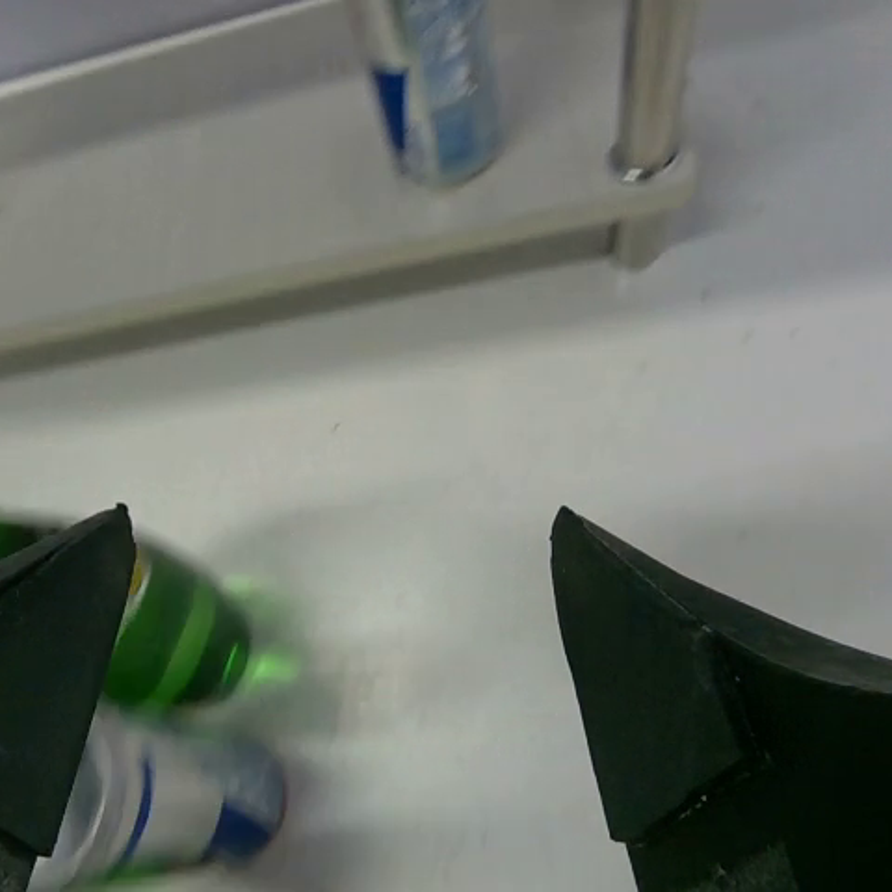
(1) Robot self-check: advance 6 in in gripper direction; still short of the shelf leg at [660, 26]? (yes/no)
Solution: yes
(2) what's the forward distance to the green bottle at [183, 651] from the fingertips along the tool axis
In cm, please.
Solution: Close to 3.8 cm.
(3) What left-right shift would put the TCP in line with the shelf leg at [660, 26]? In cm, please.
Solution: About 11.1 cm right, I think.
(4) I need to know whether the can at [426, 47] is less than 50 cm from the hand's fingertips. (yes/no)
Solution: yes
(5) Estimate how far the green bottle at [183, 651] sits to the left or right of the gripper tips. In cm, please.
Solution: Estimate: 6.6 cm left.
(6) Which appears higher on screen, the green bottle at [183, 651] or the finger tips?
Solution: In the picture, the finger tips appear higher than the green bottle at [183, 651].
